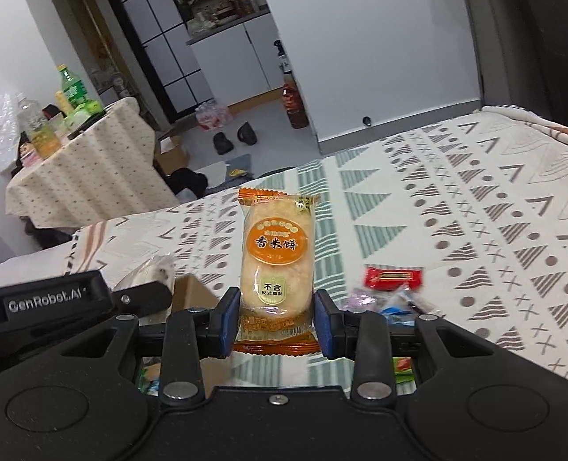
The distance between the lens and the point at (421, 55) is 4.2 ft.
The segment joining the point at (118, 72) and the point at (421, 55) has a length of 9.0 ft.
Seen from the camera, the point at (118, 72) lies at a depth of 8.7 ft.
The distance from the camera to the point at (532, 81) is 1.6 ft.
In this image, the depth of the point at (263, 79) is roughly 8.1 ft.
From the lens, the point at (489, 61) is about 3.7 ft away.
